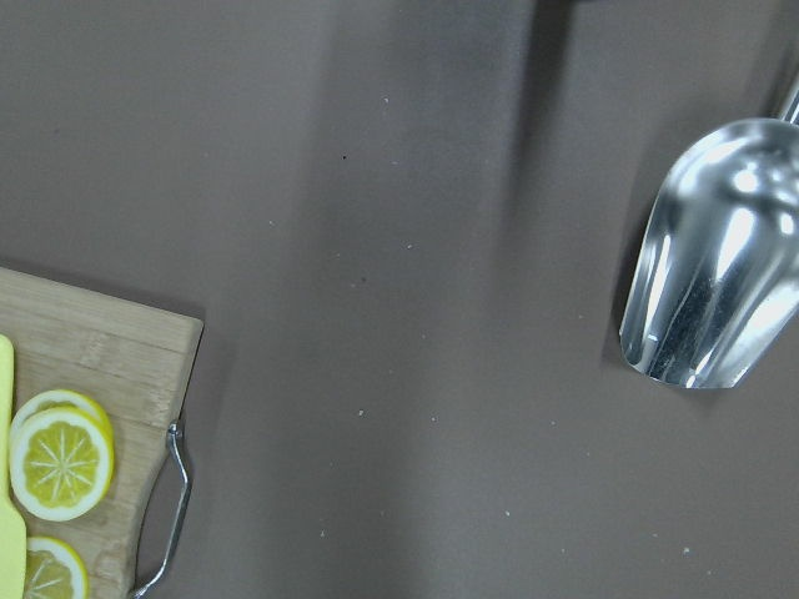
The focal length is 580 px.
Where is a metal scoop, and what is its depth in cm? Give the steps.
Position in the image: (714, 293)
Opposite edges: (690, 387), (761, 118)
Apparent size = √((761 - 690)² + (387 - 118)²) = 278 px
Actual size ≈ 14.9 cm
Depth = focal length · actual size / apparent size = 580 · 14.9 / 278 = 31.1 cm
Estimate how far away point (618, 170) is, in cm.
34.8
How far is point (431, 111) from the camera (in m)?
0.355
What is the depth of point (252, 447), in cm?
34.7
